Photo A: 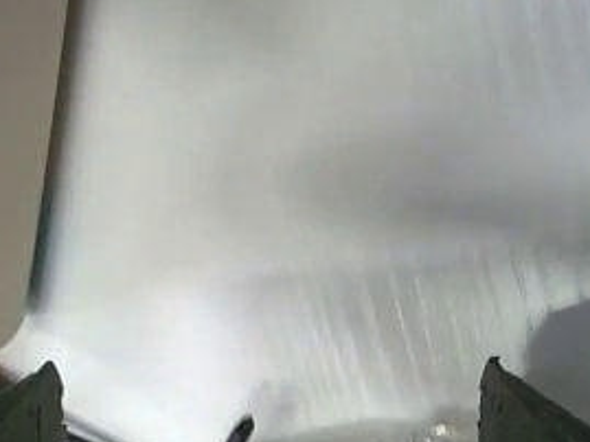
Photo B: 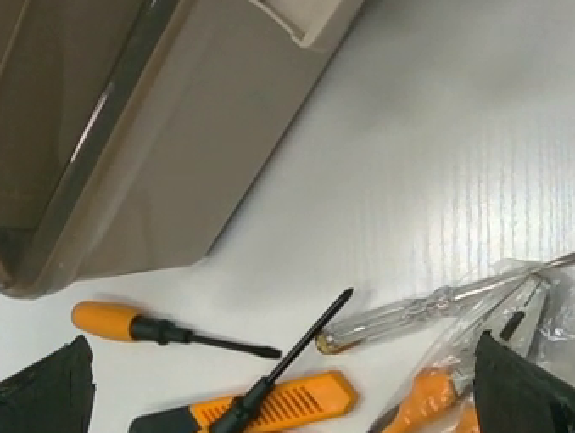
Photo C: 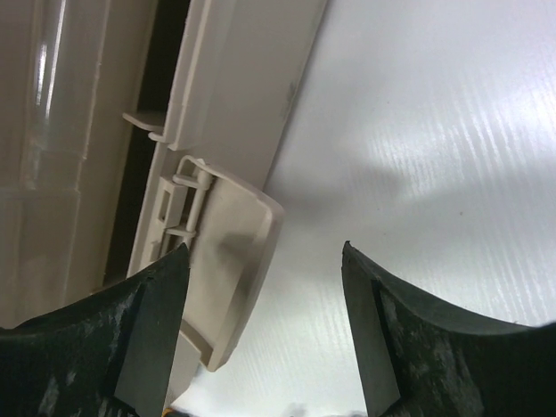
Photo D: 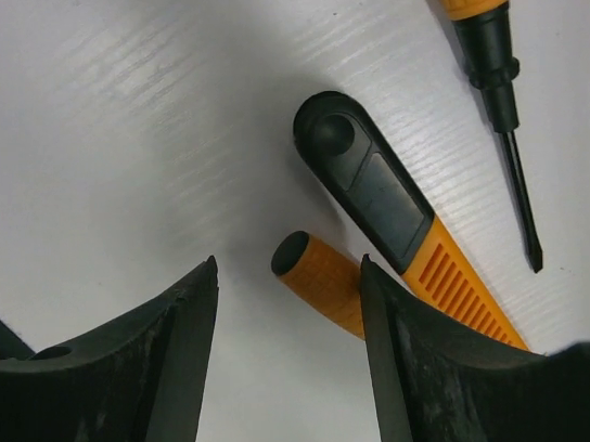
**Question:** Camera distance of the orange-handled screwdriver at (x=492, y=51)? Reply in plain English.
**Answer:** Close to 13.0 centimeters.

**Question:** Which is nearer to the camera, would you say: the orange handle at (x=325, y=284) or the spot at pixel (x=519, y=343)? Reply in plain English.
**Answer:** I'd say the orange handle at (x=325, y=284).

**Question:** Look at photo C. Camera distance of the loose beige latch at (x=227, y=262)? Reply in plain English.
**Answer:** Roughly 15.6 centimeters.

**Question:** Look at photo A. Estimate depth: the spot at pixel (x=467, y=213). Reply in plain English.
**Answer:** It's about 14.7 centimeters away.

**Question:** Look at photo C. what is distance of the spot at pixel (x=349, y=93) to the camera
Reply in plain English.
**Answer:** Depth: 21.1 centimeters.

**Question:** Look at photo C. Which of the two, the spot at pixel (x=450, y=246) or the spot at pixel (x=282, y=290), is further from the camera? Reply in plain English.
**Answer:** It's the spot at pixel (x=282, y=290).

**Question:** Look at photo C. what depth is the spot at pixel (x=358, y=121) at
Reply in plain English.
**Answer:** 21.0 centimeters, roughly.

